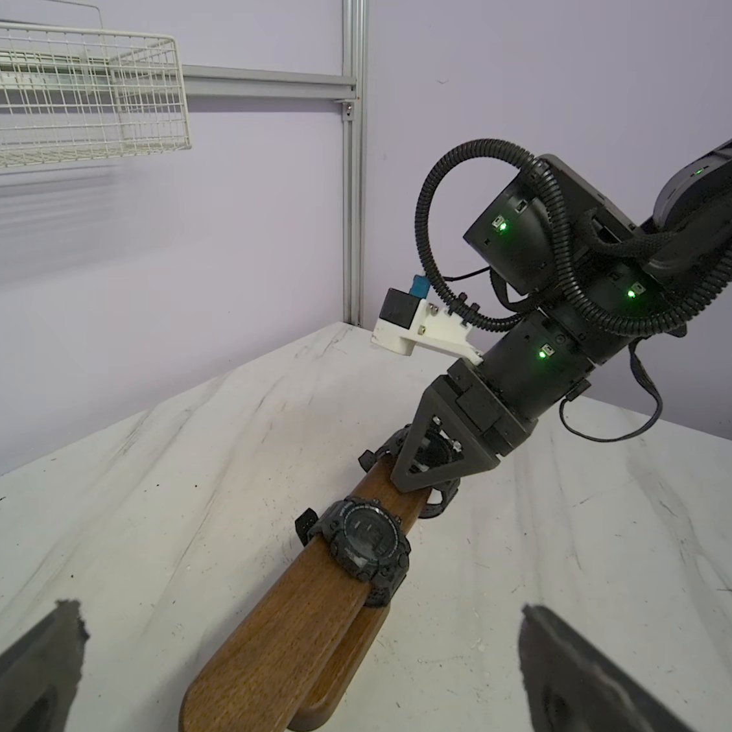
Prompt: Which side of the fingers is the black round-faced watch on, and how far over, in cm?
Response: Right by 4.2 cm.

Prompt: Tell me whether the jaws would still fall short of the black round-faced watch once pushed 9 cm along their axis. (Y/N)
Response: Y.

